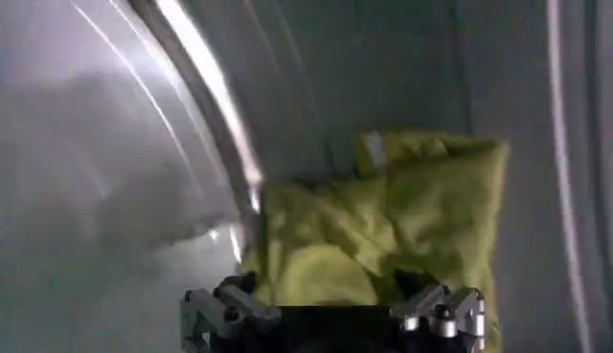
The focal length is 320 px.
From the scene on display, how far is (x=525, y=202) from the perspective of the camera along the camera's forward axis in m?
0.255

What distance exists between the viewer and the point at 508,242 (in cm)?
26.5

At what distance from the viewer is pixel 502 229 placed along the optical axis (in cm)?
26.5

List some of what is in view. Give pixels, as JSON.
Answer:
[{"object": "yellow-green cloth", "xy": [384, 225]}, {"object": "drum wall", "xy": [105, 172]}]

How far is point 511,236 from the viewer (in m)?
0.263
